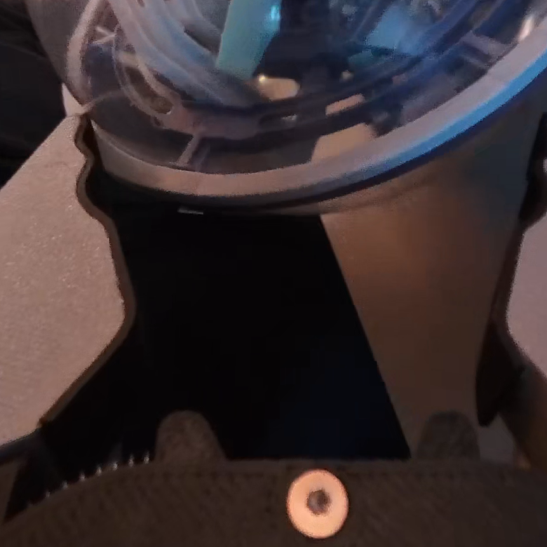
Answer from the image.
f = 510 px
Prompt: I want to know how far the small metal ball at (277, 85) is from the camera. Roughly is fine.
Response: 10 cm.

Prompt: Depth-wise, which is further back, pixel (167, 410) or pixel (452, 334)?
Response: Pixel (167, 410).

Prompt: Report the depth value at pixel (258, 44). Roughly is fine.
Response: 9 cm.

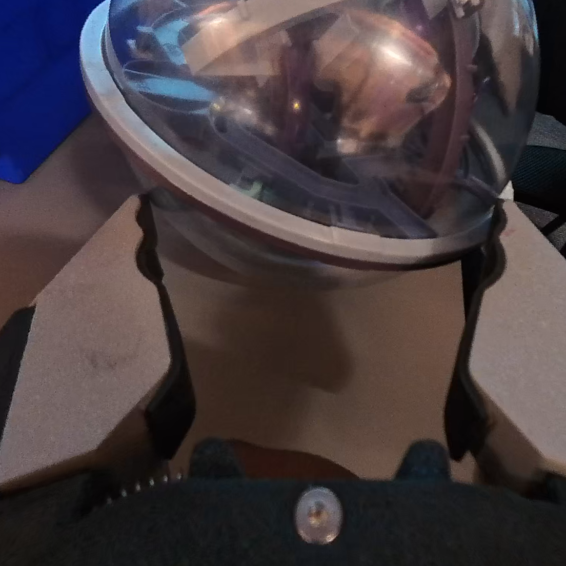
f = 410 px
Prompt: I want to know how far the maze ball at (310, 54) is from the camera. Roughly is fine.
Response: 9 cm.

Prompt: Report the depth value at pixel (357, 28). Roughly is fine.
Response: 9 cm.

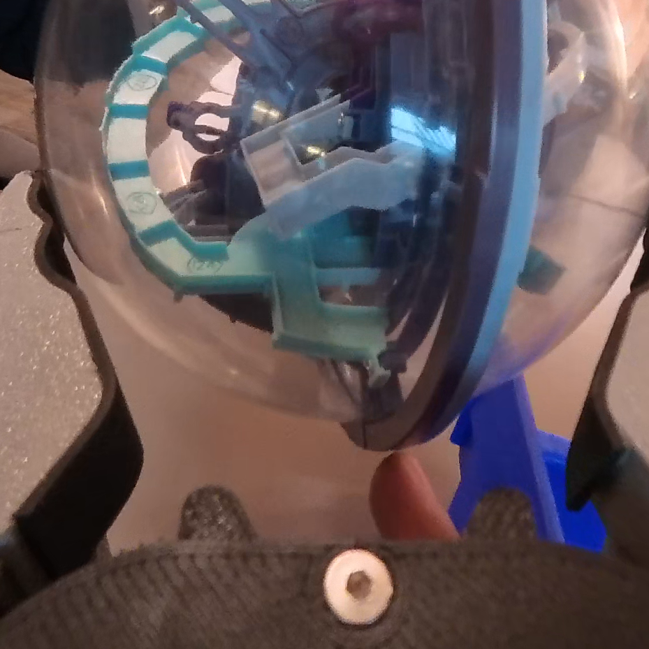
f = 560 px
Prompt: I want to know how far the teal track at (135, 168) is from the camera. Roughly is fine.
Response: 10 cm.

Prompt: Report the depth value at pixel (200, 42). Roughly is fine.
Response: 9 cm.

